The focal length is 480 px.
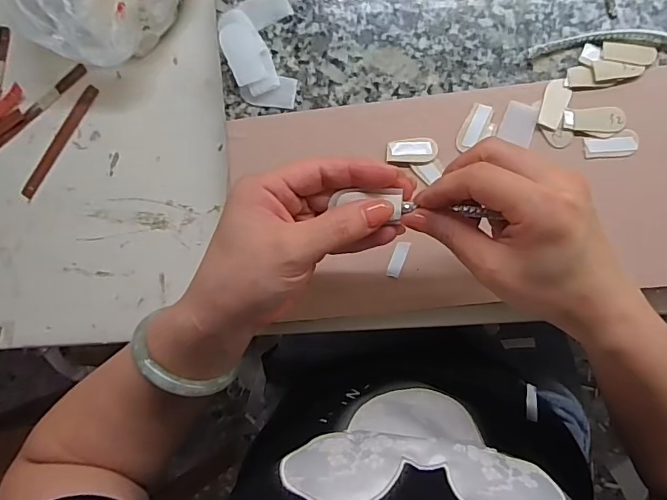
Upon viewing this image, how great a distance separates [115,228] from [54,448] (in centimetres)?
17.4

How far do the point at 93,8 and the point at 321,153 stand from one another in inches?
8.07

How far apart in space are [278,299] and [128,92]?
264mm

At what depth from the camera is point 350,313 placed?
0.363 m

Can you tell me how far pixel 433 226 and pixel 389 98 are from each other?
13.6cm

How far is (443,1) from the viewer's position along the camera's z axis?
0.353 metres

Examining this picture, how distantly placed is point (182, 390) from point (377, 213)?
0.522ft

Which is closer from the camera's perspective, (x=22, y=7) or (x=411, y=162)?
(x=411, y=162)

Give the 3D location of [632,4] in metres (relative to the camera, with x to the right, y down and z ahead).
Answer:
(0.217, -0.179, 0.324)

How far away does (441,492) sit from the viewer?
0.826ft

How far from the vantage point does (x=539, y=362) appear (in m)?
0.442

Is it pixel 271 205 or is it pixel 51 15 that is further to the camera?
pixel 51 15

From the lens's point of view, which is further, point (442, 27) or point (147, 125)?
point (147, 125)

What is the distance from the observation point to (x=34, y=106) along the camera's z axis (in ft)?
1.466

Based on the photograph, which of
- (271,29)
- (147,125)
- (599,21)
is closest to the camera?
(599,21)

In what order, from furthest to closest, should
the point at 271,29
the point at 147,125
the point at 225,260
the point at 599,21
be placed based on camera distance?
1. the point at 147,125
2. the point at 271,29
3. the point at 599,21
4. the point at 225,260

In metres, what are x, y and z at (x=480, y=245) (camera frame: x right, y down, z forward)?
(0.079, -0.002, 0.247)

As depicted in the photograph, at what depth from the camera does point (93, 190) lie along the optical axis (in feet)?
1.422

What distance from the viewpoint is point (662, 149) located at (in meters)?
0.315

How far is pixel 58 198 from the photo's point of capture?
442 mm

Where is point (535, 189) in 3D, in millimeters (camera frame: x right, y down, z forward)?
(97, -29, 218)

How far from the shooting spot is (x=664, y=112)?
12.39 inches

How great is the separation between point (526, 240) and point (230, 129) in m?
0.250
